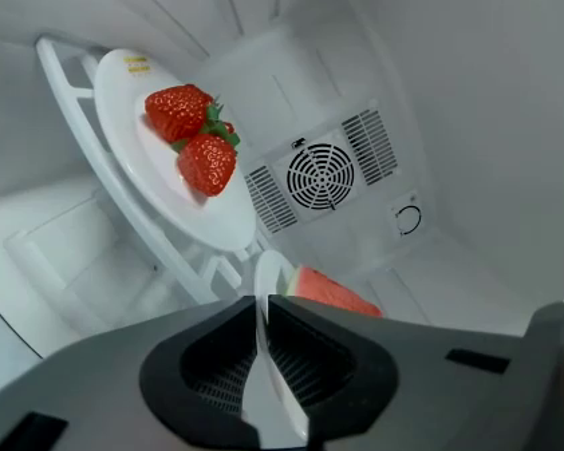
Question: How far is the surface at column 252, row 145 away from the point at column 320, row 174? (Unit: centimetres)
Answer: 8.3 cm.

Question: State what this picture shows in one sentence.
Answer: A gripper reaches into a white, fridge-like compartment containing strawberries on a plate and a piece of watermelon.

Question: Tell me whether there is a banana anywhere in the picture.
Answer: No, there isn't.

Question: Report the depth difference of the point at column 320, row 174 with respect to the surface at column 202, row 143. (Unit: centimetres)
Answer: 12.9 cm.

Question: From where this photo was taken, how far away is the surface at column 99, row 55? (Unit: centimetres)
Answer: 6.0 cm.

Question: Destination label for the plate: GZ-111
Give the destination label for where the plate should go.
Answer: GZ-111

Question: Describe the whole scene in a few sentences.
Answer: The camera looks into a white, enclosed space like the inside of a refrigerator, with a round fan grille and slotted vents on the back wall. A white plate with red strawberries rests on a white rack, and a piece of watermelon is visible lower down. Dark gripper fingers at the bottom appear to be holding the edge of a white plate.

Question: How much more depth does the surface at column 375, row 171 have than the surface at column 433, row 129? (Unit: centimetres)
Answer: 5.2 cm.

